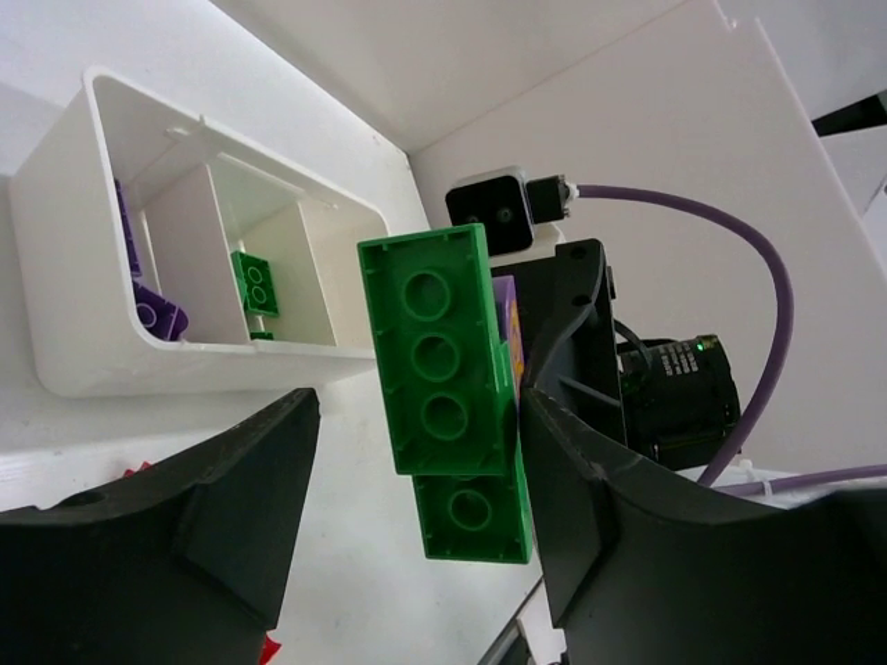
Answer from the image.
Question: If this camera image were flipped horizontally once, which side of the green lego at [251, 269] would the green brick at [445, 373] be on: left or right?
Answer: left

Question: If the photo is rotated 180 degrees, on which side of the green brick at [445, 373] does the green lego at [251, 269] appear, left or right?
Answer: right

